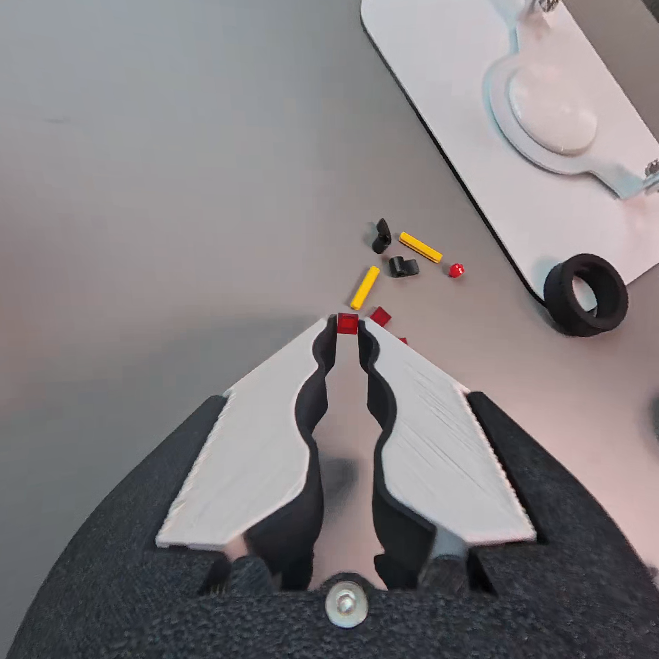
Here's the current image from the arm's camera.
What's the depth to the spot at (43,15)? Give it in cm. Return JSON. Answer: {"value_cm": 18.6}
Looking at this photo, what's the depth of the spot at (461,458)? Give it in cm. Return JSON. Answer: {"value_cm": 7.5}
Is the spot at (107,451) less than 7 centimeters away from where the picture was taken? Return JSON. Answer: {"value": false}
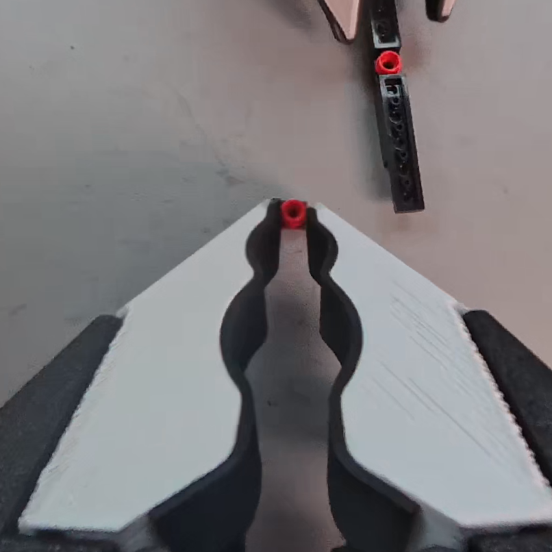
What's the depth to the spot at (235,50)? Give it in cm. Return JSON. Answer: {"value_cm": 16.7}
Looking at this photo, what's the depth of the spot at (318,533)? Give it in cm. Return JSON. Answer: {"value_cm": 14.8}
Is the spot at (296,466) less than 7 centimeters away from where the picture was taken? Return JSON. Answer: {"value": false}
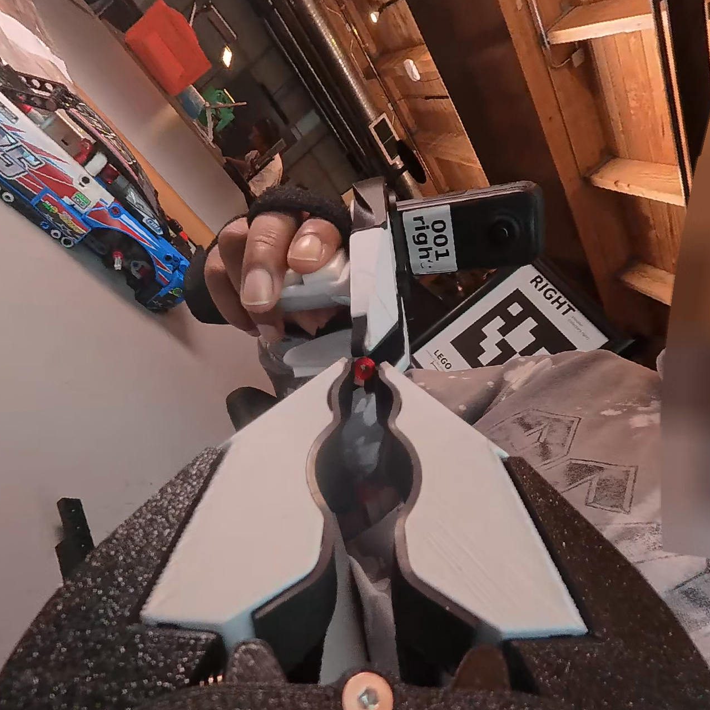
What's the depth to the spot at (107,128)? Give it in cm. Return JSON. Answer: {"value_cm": 38.5}
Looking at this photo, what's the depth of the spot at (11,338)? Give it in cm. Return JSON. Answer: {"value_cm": 23.2}
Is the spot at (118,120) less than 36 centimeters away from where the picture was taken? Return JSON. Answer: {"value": false}
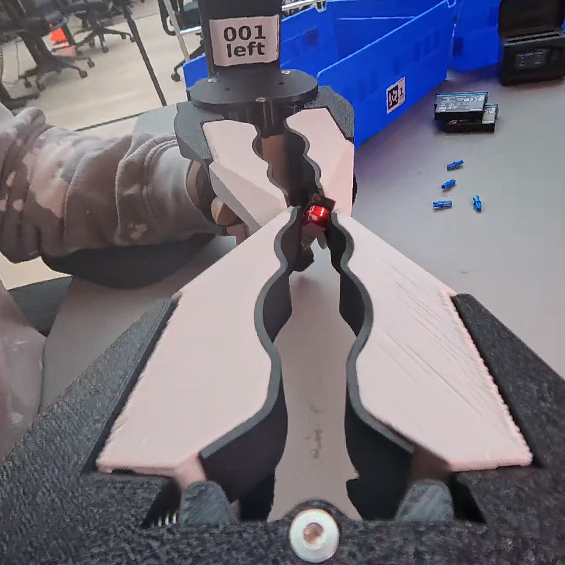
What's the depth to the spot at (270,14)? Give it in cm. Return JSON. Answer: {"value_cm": 23.4}
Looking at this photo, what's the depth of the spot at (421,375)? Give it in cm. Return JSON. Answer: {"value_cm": 7.7}
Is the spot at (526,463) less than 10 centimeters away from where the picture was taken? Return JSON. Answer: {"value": true}
